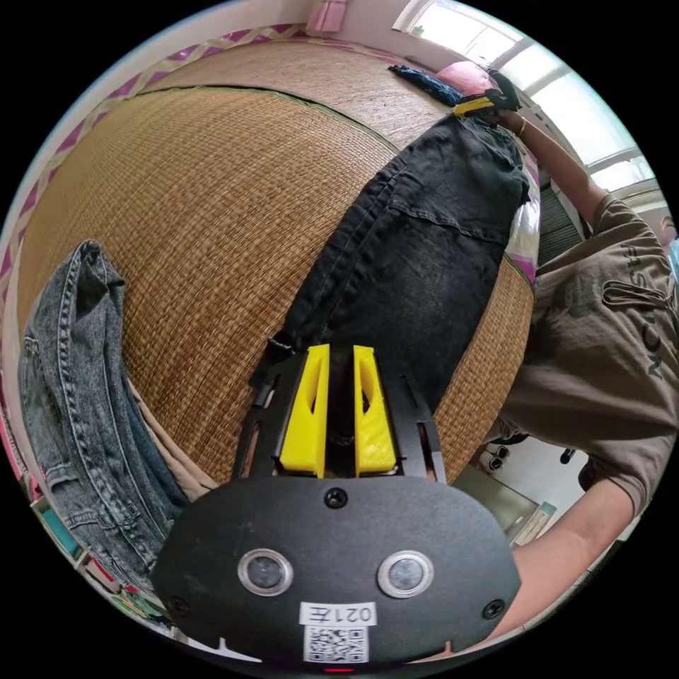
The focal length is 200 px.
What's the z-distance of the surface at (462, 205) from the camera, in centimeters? Depth: 19.5 cm.
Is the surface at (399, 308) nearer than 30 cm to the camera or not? yes
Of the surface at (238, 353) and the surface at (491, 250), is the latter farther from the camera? yes
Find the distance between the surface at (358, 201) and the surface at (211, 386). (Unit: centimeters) About 22.5 cm.
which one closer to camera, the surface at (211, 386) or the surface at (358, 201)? The nearer one is the surface at (211, 386).
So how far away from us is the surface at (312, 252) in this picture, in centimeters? It's 16.8 cm away.
